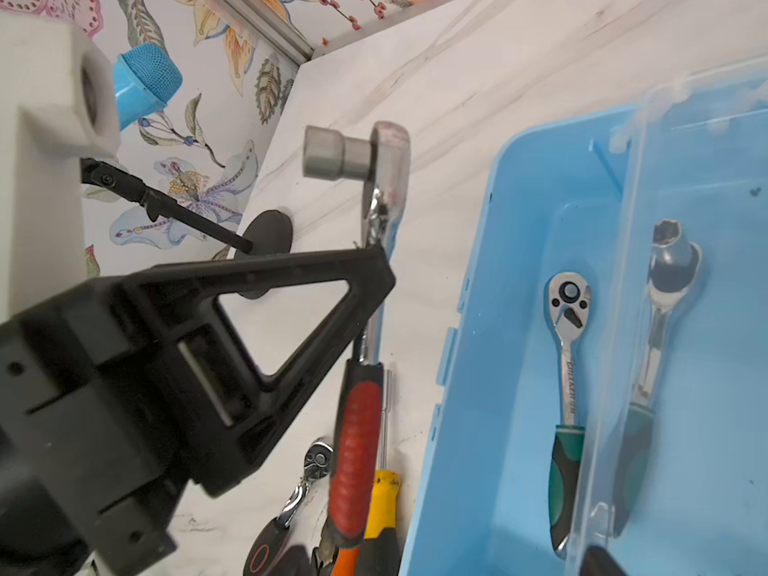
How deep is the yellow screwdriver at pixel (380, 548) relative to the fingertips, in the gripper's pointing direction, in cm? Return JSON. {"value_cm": 14.4}
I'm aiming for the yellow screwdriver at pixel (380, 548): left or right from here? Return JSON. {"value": "left"}
